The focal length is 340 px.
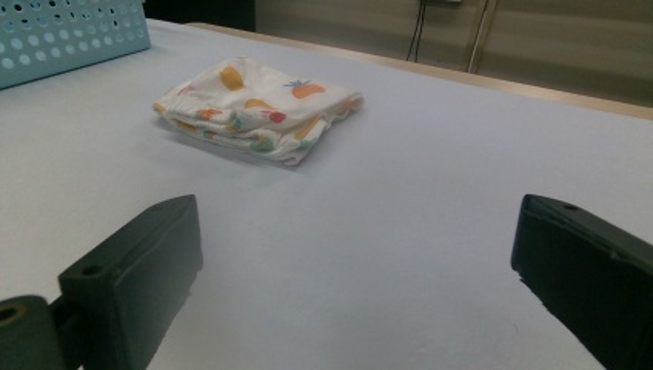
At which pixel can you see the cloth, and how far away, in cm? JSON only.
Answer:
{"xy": [257, 108], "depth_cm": 26.5}

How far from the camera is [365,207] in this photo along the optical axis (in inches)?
8.36

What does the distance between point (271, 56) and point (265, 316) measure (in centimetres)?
37.0

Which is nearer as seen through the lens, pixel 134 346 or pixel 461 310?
pixel 134 346

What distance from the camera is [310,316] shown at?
152mm

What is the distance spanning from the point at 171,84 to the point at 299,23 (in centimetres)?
135.6

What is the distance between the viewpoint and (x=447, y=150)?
0.269m

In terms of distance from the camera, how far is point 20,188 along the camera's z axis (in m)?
0.219

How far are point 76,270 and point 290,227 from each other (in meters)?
0.141

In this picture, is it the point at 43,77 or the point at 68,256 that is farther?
the point at 43,77

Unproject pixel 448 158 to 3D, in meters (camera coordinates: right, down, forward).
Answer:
(0.095, -0.021, 0.259)

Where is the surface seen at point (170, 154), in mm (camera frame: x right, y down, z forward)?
(-119, -22, 254)

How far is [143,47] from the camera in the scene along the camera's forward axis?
447 millimetres

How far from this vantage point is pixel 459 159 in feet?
0.848

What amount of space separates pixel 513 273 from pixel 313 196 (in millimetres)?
122

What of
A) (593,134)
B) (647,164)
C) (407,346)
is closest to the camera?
(407,346)

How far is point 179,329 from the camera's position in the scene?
0.146 m

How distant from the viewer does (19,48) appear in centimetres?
33.5
